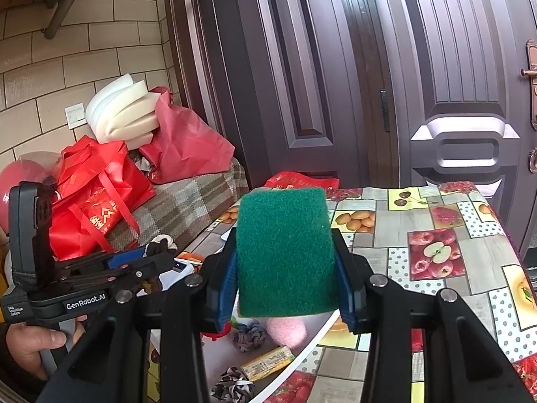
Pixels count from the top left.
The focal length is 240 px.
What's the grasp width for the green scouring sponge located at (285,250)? About 4.0 centimeters
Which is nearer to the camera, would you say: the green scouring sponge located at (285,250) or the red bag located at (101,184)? The green scouring sponge
